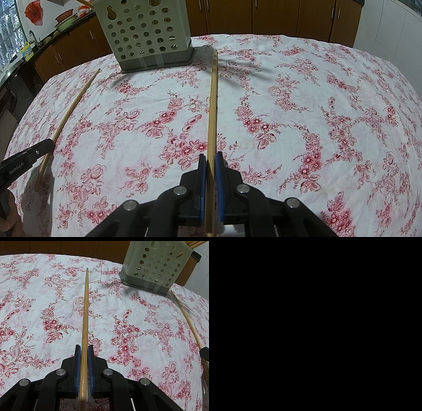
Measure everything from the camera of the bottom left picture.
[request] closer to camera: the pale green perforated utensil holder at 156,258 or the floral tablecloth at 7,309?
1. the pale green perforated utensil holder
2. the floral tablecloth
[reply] 2
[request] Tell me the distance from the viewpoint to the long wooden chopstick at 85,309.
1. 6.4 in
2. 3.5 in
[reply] 1
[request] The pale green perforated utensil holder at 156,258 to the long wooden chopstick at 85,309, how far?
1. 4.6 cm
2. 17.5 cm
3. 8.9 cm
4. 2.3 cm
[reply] 2
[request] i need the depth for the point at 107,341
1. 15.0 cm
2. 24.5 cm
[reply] 1
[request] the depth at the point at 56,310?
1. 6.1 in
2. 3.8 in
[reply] 1
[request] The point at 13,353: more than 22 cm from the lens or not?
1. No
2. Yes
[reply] 1
